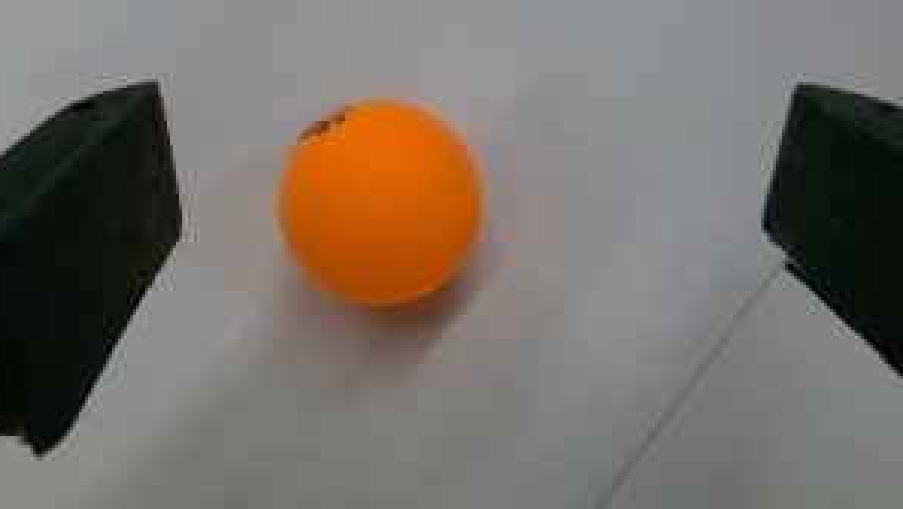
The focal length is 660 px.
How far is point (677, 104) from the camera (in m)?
0.17
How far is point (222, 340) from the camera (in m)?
0.14
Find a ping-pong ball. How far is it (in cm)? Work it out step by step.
Location: (380, 183)
Edge pixels: (380, 101), (380, 304)
Size in pixels = 304 - 101 = 203 px
True size ~ 3.8 cm
Depth = focal length * true size / size in pixels = 660 * 3.8 / 203 = 12.4 cm
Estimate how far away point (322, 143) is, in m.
0.12
